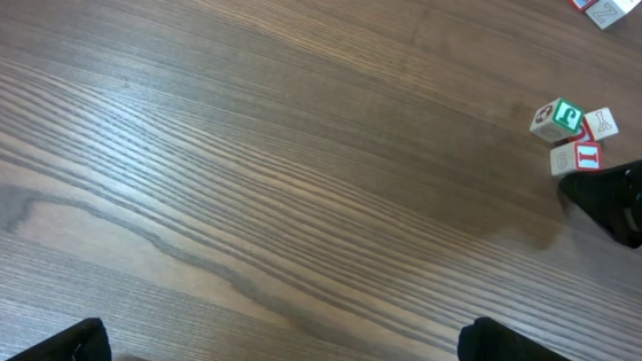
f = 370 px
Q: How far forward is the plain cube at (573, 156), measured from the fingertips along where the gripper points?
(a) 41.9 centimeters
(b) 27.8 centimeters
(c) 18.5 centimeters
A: b
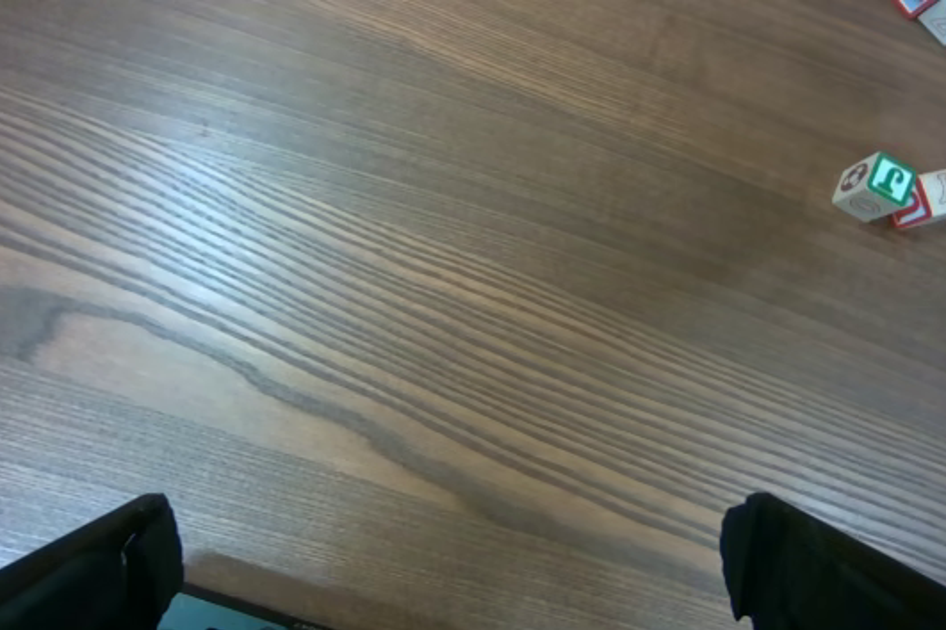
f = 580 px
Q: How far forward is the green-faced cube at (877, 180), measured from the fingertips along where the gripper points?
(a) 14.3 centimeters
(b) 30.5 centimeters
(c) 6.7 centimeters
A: b
